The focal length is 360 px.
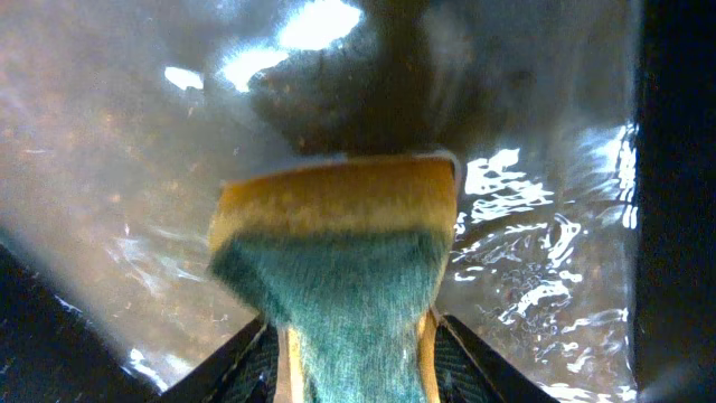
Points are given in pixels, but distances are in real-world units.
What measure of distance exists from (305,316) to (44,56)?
0.264 feet

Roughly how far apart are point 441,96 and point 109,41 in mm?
70

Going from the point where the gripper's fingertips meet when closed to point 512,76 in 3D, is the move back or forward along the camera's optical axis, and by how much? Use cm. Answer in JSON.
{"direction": "back", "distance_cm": 2.2}

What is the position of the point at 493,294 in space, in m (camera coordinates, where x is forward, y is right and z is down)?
(0.105, 0.040, 0.027)

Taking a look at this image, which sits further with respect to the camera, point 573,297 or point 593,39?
point 573,297

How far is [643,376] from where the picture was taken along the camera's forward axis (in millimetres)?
111

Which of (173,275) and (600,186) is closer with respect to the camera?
(600,186)

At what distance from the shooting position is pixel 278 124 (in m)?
0.082

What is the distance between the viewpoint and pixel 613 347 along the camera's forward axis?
0.363ft

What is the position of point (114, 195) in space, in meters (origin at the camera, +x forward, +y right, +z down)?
(0.095, -0.063, -0.001)

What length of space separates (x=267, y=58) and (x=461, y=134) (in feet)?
0.144

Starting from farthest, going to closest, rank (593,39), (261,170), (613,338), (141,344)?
(141,344) > (613,338) > (261,170) > (593,39)

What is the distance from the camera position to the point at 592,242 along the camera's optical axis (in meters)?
0.091

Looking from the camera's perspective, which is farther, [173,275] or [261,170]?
[173,275]

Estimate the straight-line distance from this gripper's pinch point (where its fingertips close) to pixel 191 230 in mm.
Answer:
52

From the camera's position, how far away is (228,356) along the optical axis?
2.70 inches

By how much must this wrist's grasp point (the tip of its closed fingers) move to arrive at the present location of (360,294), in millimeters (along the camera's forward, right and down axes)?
(-11, 2, -13)

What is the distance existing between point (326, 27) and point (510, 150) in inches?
1.87

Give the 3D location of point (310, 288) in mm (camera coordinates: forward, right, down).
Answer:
(84, -10, 20)

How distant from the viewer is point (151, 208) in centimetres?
9.7

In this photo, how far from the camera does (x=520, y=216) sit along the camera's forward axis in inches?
3.53

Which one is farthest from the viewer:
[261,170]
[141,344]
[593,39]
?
[141,344]

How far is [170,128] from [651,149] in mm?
104

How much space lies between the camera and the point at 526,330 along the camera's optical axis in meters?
0.111

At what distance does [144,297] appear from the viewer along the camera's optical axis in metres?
0.116

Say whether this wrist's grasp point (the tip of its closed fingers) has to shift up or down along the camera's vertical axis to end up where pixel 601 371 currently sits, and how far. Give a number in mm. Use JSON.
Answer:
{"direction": "down", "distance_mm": 21}

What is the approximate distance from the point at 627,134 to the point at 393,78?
50mm
